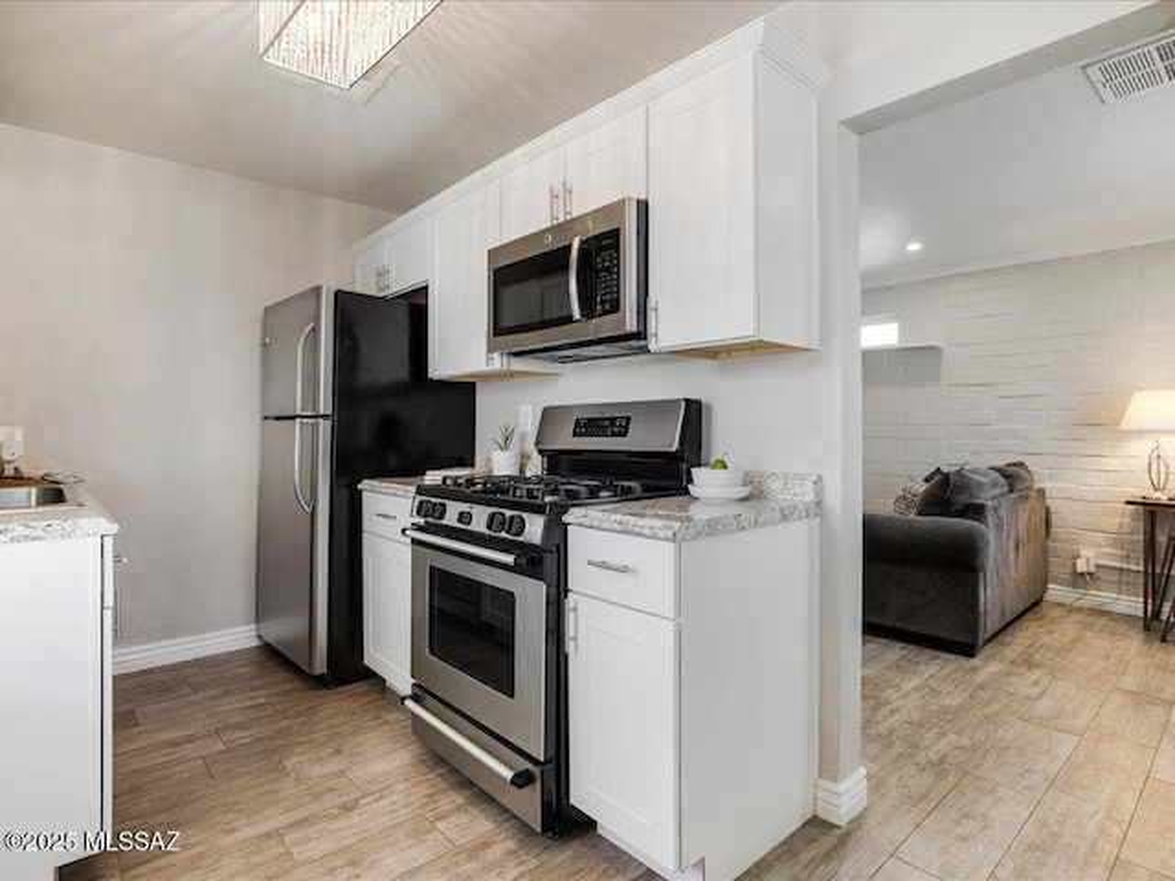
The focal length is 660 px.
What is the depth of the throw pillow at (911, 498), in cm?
390.0
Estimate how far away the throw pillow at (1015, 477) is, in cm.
409.0
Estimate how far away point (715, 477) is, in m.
1.956
